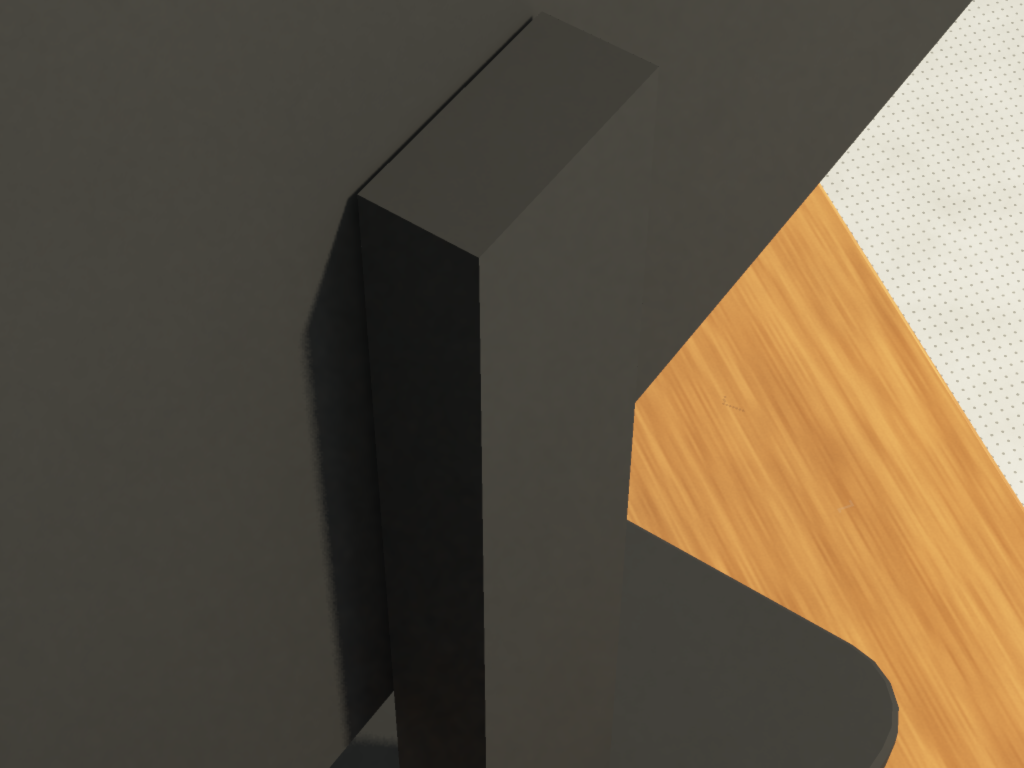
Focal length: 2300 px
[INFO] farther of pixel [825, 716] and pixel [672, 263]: pixel [825, 716]
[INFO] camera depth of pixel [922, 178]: 76.0 inches
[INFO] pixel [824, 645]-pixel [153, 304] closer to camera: pixel [153, 304]
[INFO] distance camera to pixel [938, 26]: 25.3 inches
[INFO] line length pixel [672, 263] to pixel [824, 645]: 6.1 inches
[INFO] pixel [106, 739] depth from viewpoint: 15.9 inches
